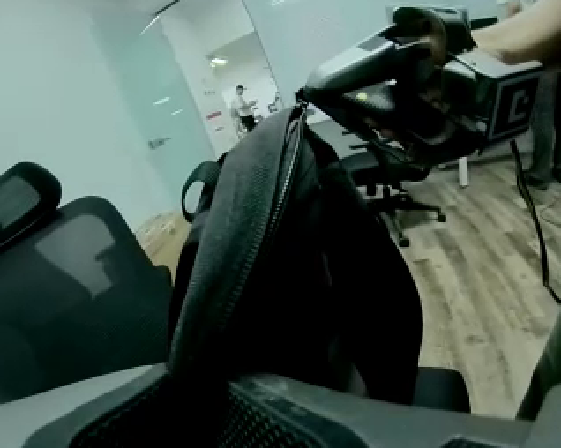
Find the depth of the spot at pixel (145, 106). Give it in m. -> ~2.16 metres
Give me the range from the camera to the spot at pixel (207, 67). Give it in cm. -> ~340 centimetres
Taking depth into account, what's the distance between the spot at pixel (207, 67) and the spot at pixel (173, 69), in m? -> ~0.99 metres
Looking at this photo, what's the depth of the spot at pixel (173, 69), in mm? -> ~2557 millimetres
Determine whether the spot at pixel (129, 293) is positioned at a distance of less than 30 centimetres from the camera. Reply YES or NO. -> NO
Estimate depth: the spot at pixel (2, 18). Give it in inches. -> ~35 inches
